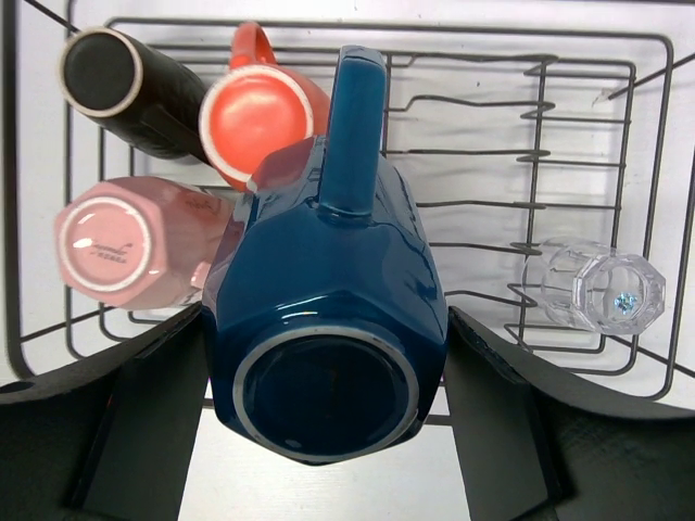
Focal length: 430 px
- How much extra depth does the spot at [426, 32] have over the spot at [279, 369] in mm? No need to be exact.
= 216
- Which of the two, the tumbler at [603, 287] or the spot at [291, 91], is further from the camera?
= tumbler at [603, 287]
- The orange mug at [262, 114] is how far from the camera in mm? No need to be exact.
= 209
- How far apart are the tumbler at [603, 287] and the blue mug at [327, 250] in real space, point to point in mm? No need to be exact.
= 205
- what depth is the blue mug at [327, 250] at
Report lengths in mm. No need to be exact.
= 106
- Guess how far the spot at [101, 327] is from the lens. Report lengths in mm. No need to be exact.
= 351
